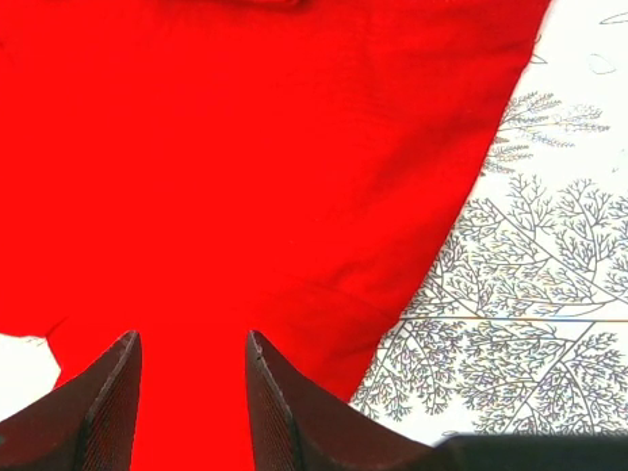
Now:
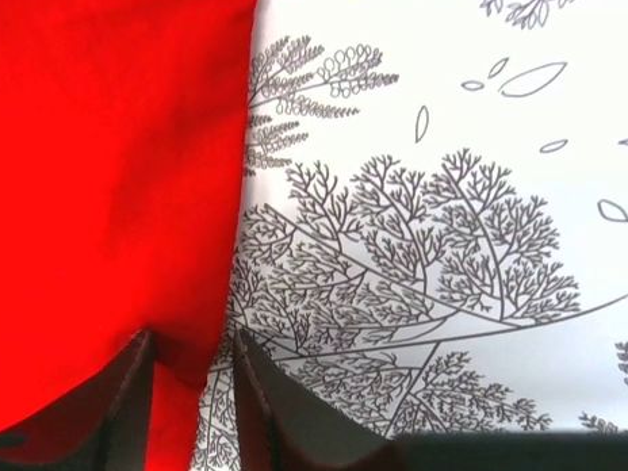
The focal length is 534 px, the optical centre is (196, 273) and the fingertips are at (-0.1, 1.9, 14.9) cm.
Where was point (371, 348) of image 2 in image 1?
[538, 319]
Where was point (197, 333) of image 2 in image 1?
[395, 289]
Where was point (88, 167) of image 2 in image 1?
[365, 148]
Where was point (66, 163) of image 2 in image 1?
[349, 143]
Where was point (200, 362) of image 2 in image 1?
[392, 310]
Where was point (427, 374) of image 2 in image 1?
[578, 347]
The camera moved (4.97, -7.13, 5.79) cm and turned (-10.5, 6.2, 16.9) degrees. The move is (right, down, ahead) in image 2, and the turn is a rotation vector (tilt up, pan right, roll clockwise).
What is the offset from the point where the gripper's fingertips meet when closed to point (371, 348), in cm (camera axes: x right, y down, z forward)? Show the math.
Same point in image 1: (538, 319)
Lens distortion: small
Without the rotation = (538, 319) rotated by (10.5, -6.2, -16.9) degrees = (452, 133)
Shift in y = 133 − 348 = -215 px
Pixels from centre = 133 − 273 = -140 px
Depth = (focal length × move down − pixels from centre × move ahead) ÷ shift = (534 × (-7.13) − (-140) × 5.79) ÷ (-215) = (-3807.42 − (-810.6)) ÷ (-215) = -2996.82 ÷ (-215) = 13.9 cm
Right of the camera = (x − centre x) × depth ÷ focal length = (371 − 196) × 13.9 ÷ 534 = 4.6 cm
Down from the camera = (y − centre y) × depth ÷ focal length = (348 − 273) × 13.9 ÷ 534 = 2.0 cm
Offset = (right, down, depth) − fingertips = (4.6, 2.0, 13.9) − (-0.1, 1.9, 14.9) = (4.7, 0.1, -1.0) cm
Between the fingers? maybe
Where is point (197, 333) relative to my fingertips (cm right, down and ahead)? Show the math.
Same point in image 1: (395, 289)
Lens distortion: small
Without the rotation = (395, 289) rotated by (10.5, -6.2, -16.9) degrees = (317, 143)
Shift in y = 143 − 333 = -190 px
Pixels from centre = 143 − 273 = -130 px
Depth = (focal length × move down − pixels from centre × move ahead) ÷ shift = (534 × (-7.13) − (-130) × 5.79) ÷ (-190) = (-3807.42 − (-752.7)) ÷ (-190) = -3054.72 ÷ (-190) = 16.1 cm
Right of the camera = (x − centre x) × depth ÷ focal length = (197 − 196) × 16.1 ÷ 534 = 0.0 cm
Down from the camera = (y − centre y) × depth ÷ focal length = (333 − 273) × 16.1 ÷ 534 = 1.8 cm
Offset = (right, down, depth) − fingertips = (0.0, 1.8, 16.1) − (-0.1, 1.9, 14.9) = (0.1, -0.1, 1.2) cm
Between the fingers? maybe
